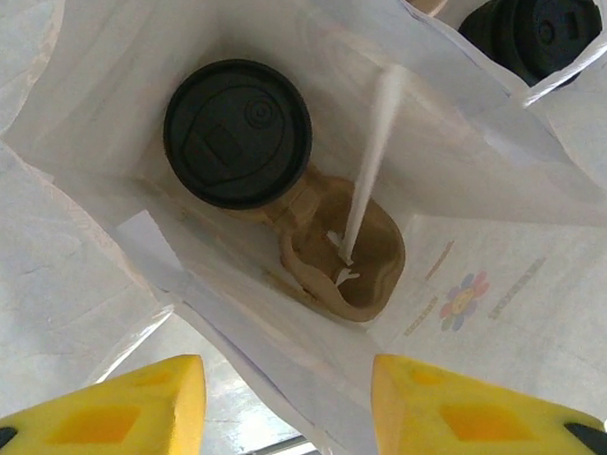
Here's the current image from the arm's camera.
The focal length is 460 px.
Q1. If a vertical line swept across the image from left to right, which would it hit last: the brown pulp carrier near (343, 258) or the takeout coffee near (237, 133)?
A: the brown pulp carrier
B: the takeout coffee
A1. A: the brown pulp carrier

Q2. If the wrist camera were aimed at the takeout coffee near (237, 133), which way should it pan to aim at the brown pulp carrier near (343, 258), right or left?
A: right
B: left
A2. A: right

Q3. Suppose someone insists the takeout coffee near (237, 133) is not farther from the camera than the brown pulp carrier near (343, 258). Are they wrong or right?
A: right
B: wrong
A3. A: right

